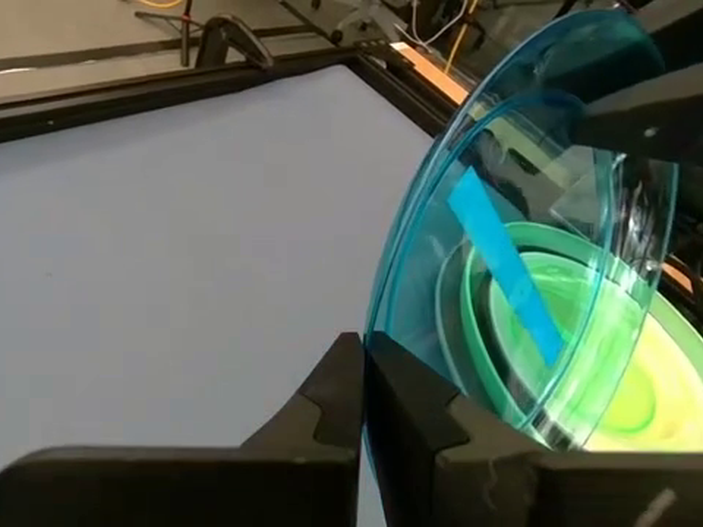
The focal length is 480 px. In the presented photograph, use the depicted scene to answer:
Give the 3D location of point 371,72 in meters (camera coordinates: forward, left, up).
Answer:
(0.567, -0.022, 0.227)

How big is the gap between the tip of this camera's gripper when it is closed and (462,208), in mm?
55

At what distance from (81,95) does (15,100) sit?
0.043 meters

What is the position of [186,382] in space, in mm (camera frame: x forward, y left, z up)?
(244, 87, -63)

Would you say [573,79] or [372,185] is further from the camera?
[372,185]

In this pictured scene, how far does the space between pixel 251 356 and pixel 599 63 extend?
213 mm

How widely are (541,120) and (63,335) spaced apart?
236 mm

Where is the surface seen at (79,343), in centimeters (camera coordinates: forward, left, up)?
(23.3, 14.0, -4.1)

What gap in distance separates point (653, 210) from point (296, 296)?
0.200 metres

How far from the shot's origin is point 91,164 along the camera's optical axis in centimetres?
31.0

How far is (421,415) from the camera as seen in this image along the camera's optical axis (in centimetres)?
6.8

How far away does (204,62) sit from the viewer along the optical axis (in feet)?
1.533

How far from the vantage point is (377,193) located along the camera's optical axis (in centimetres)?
42.7

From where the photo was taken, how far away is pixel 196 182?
0.341 metres

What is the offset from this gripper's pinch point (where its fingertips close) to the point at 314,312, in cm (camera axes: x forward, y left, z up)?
(20.2, 2.7, -1.2)

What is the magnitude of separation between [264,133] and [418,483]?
0.388 meters

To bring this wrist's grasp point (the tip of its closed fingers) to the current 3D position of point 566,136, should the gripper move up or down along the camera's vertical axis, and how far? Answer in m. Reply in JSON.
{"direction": "up", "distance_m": 0.062}

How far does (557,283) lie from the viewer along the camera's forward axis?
6.77 inches

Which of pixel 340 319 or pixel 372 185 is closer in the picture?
pixel 340 319

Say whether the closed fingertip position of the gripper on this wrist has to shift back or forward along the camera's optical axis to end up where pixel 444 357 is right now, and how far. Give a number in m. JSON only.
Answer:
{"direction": "forward", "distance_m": 0.031}

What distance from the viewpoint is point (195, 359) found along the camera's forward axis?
254 mm

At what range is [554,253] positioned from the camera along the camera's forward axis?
17.0 cm

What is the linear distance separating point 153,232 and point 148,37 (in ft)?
7.306

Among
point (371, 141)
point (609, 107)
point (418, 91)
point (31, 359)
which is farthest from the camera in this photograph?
point (418, 91)

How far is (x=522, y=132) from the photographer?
0.149m

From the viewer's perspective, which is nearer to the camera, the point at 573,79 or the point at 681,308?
the point at 573,79

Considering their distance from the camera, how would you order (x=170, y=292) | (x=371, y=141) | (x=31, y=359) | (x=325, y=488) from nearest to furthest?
1. (x=325, y=488)
2. (x=31, y=359)
3. (x=170, y=292)
4. (x=371, y=141)
